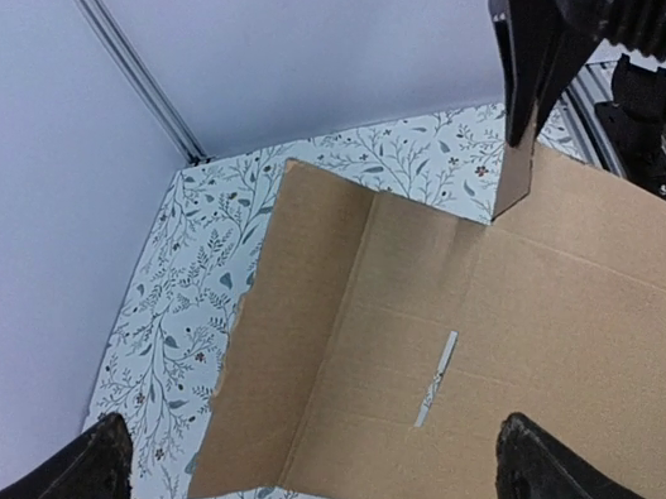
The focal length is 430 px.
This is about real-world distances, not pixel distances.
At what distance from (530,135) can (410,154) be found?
44.8cm

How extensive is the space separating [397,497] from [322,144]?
580mm

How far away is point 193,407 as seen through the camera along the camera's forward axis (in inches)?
19.25

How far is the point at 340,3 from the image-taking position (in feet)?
1.910

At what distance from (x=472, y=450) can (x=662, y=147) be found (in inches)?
18.97

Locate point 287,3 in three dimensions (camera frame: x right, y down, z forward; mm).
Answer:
(-68, -380, 589)

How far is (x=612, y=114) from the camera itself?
0.525 m

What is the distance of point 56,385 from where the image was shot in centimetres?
49.5

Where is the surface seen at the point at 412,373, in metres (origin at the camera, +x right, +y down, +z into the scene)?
(0.042, 0.066, 0.221)

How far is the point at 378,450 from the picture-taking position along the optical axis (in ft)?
0.726

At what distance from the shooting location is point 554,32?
148 mm

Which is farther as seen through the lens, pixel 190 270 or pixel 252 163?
pixel 252 163

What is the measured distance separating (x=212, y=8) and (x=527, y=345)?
656 mm

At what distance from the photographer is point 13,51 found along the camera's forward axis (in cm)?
44.8

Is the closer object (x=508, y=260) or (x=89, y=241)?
(x=508, y=260)

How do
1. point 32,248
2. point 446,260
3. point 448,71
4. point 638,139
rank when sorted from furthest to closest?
point 448,71 → point 32,248 → point 638,139 → point 446,260

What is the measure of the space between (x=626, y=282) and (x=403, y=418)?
0.159m

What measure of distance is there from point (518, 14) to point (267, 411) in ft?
0.688

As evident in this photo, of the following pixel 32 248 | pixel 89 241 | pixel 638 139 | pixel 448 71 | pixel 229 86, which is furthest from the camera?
pixel 229 86

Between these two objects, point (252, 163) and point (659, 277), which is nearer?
point (659, 277)

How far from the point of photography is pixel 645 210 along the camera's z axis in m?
0.226

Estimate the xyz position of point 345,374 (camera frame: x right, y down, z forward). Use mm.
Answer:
(7, 65, 218)

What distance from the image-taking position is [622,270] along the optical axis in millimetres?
225
